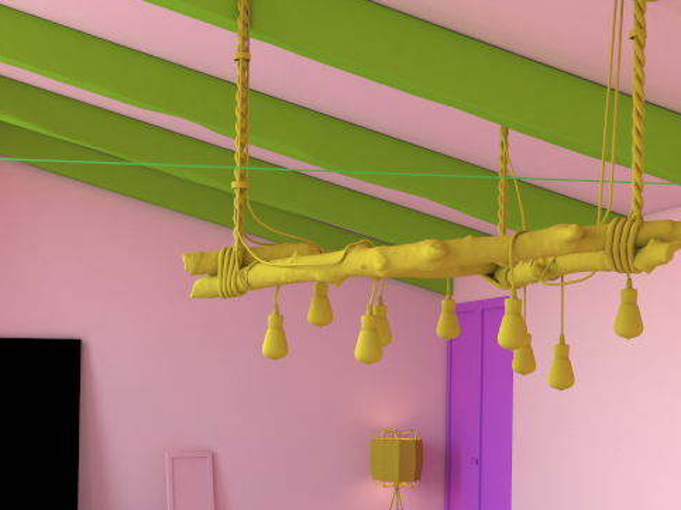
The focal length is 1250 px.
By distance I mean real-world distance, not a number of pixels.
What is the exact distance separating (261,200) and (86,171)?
2.11 meters

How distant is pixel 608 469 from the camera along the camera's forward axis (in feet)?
25.1

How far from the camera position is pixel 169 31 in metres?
6.41

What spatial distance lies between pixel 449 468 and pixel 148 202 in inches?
136

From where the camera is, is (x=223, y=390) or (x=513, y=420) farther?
(x=223, y=390)

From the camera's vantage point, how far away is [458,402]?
10.7m

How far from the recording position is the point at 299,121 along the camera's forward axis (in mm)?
7106

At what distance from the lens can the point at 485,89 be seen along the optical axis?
17.1 feet

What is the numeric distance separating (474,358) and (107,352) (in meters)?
3.04

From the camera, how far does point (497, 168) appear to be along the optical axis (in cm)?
724

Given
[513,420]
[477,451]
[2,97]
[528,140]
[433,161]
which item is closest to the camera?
[528,140]

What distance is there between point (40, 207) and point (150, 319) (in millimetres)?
1270

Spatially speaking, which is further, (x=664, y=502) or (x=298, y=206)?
(x=298, y=206)

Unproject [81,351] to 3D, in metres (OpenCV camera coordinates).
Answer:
(-2.14, 0.80, 10.35)

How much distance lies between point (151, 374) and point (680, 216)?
5.10 m

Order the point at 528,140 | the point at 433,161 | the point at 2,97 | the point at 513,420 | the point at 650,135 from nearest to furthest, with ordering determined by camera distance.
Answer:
the point at 650,135 → the point at 528,140 → the point at 433,161 → the point at 2,97 → the point at 513,420

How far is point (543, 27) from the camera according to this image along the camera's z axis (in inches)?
193

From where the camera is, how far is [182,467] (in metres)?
10.3

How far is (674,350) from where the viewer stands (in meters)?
6.89

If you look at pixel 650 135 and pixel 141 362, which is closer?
pixel 650 135

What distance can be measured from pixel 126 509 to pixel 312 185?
3.33m

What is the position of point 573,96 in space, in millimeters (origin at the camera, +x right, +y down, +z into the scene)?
(981, -665, 5307)

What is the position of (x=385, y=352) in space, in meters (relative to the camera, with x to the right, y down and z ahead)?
(0.40, 0.86, 10.90)
